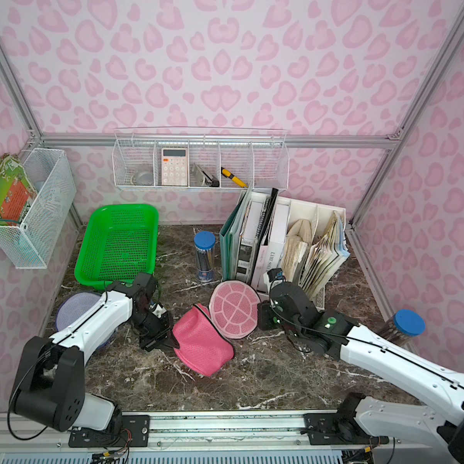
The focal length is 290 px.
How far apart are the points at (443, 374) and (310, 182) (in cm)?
81.6
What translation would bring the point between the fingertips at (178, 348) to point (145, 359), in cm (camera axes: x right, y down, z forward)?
-10.7, 5.7, 7.3
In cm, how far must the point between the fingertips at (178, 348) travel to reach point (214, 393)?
16.4
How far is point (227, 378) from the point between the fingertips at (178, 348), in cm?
17.4
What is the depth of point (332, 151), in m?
1.029
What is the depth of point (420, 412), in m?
0.513
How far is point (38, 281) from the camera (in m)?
0.996
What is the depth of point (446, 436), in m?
0.455
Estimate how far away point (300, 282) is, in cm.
93.4
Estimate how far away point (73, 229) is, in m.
1.259
